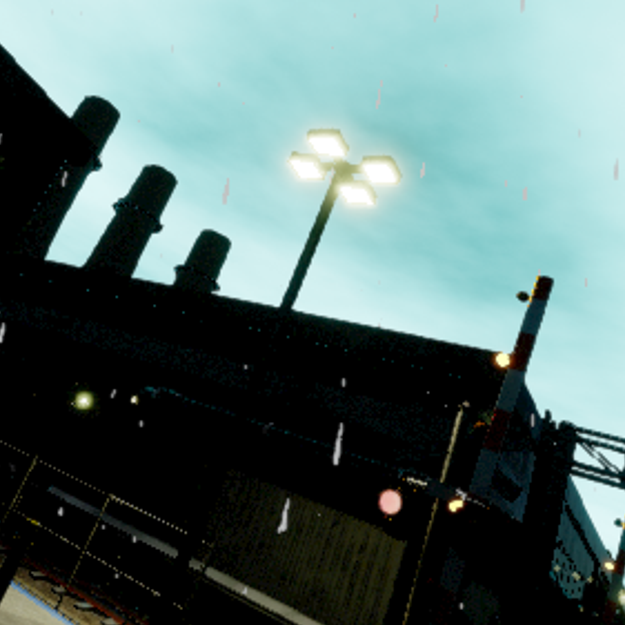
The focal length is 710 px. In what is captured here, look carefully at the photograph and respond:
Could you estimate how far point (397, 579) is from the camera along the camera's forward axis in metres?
18.2

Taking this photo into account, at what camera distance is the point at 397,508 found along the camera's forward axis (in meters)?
11.2

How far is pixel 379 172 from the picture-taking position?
49.0ft

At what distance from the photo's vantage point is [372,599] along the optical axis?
718 inches

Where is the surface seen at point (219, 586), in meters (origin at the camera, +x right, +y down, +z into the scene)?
(-2.53, 6.50, 19.45)

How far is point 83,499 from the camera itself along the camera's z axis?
22403 mm

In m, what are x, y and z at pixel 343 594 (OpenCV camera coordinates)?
(0.49, 6.19, 18.54)

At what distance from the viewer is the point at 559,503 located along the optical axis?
21116mm

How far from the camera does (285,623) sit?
60.6ft

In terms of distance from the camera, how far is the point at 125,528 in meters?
21.3

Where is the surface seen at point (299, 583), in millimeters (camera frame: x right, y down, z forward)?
(-540, 6178, 19016)

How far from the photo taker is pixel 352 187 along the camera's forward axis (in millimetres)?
15864
